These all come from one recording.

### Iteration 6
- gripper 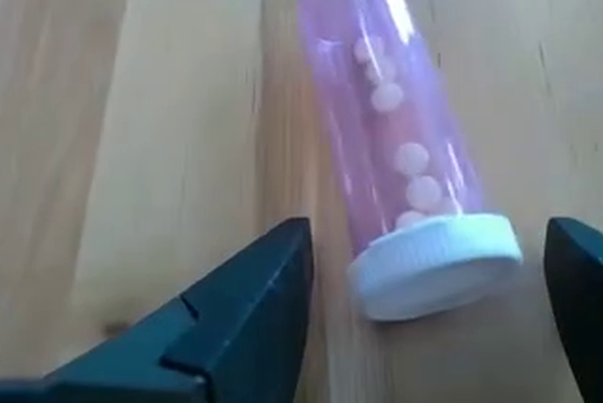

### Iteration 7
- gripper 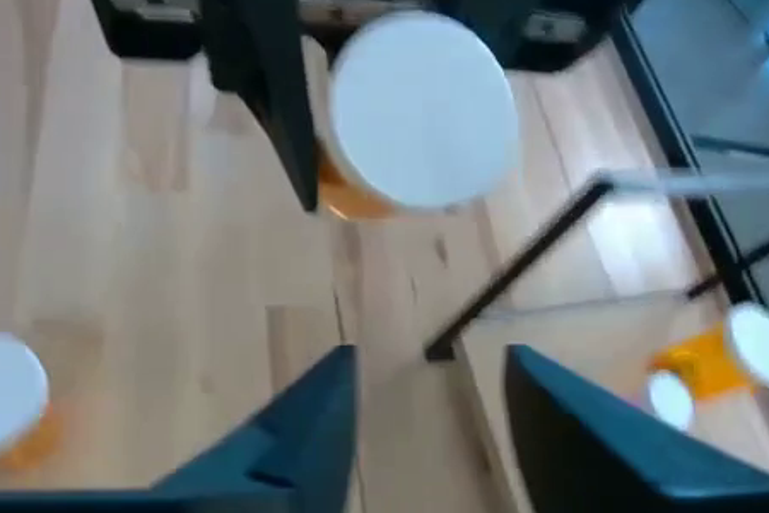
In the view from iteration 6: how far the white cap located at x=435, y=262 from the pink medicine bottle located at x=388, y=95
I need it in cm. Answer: 3.6 cm
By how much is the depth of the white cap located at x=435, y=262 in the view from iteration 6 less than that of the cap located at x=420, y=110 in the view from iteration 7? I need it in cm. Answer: 3.3 cm
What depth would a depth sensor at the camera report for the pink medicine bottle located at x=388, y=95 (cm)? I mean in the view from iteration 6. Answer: 11.7 cm
